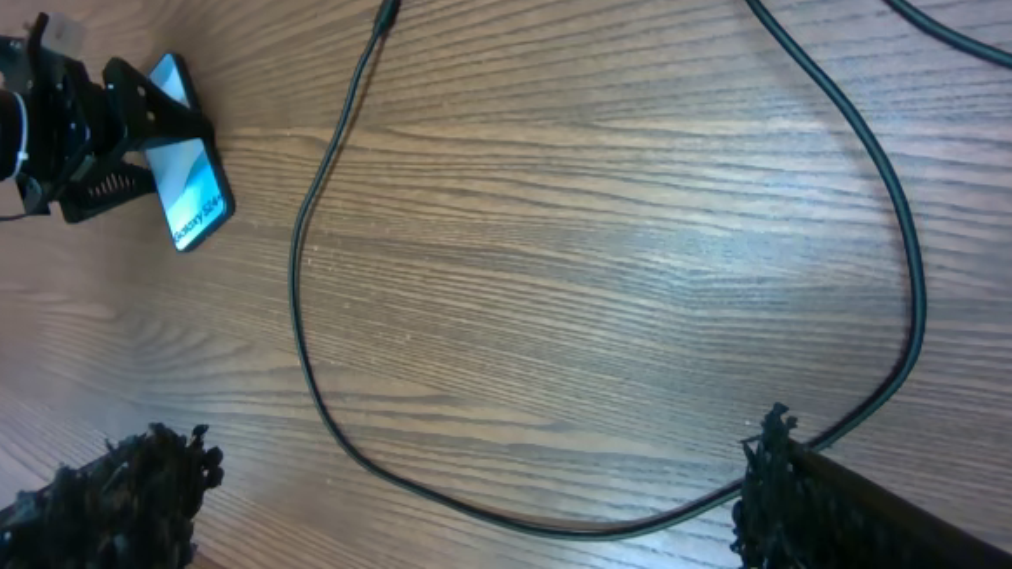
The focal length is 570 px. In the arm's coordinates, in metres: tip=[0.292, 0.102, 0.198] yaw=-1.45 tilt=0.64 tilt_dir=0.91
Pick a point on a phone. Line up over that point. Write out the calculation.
Phone: at (194, 192)
Spot straight below the gripper: (678, 324)
Gap right in the picture ≈ -0.365 m
Gap up in the picture ≈ 0.084 m
Picture right, in the arm's axes = (cos(yaw), sin(yaw)) = (cos(-1.45), sin(-1.45)) = (0.121, -0.993)
Picture up, in the arm's axes = (-sin(yaw), cos(yaw)) = (0.993, 0.121)
Move = gap right × picture right + gap up × picture up = -0.365 × (0.121, -0.993) + 0.084 × (0.993, 0.121) = (0.039, 0.373) m
Target = tip + move = (0.292, 0.102) + (0.039, 0.373) = (0.331, 0.475) m
Length of the move = √(0.039² + 0.373²) = 0.375 m
Already lined up (within 0.02 m)? 0.375 ≥ 0.02, so no
